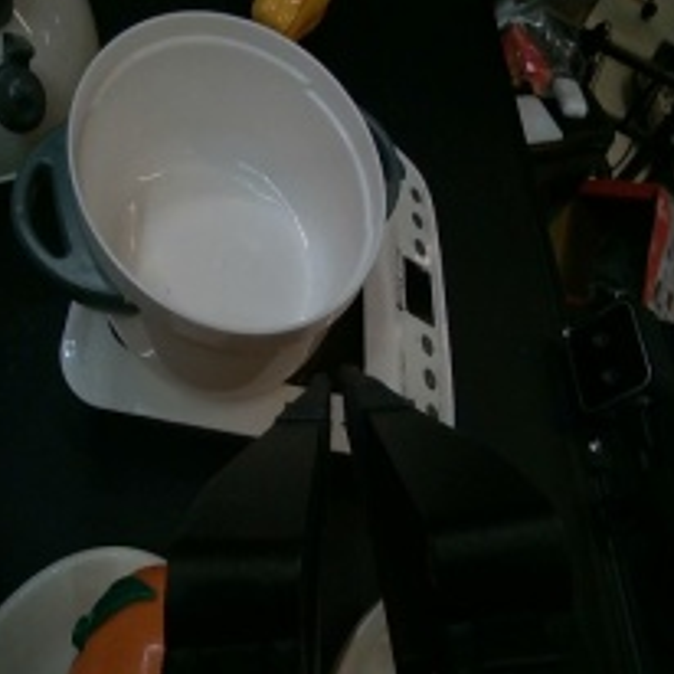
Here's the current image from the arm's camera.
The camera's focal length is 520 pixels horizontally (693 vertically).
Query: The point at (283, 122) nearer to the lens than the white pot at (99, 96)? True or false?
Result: false
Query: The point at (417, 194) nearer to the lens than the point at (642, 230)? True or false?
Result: true
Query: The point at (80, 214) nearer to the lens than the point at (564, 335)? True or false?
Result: true
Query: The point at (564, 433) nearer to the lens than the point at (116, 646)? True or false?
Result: false
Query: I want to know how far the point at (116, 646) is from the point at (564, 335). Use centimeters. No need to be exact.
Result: 29
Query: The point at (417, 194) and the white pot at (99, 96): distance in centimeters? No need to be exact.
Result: 19
